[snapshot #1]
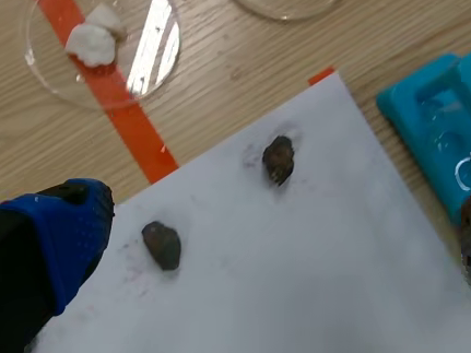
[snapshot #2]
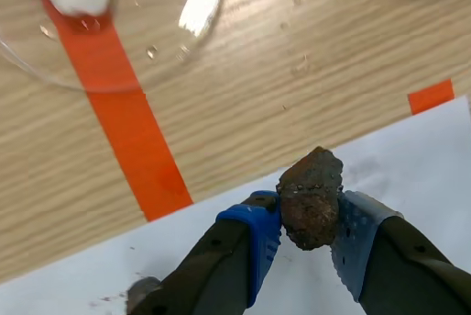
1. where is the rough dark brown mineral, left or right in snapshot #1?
left
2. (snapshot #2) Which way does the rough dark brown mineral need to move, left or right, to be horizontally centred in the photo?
left
